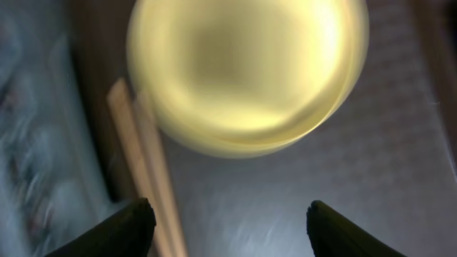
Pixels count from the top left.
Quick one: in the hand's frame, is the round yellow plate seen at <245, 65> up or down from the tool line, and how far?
Up by 0.031 m
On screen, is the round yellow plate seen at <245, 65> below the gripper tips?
No
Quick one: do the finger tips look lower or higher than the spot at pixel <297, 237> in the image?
Higher
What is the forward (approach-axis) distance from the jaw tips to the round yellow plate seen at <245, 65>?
0.143 m
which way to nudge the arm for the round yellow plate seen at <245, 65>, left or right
Right
